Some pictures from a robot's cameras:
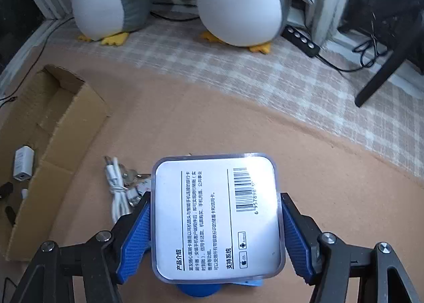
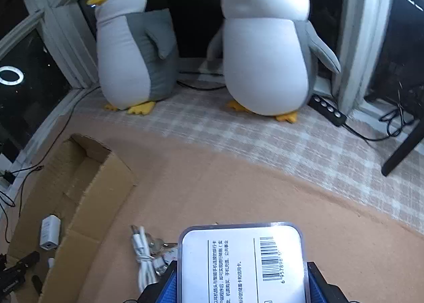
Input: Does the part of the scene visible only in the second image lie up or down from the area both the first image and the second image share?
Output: up
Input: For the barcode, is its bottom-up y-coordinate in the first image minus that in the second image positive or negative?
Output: positive
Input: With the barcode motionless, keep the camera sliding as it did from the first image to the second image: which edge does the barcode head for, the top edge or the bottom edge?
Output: the bottom edge
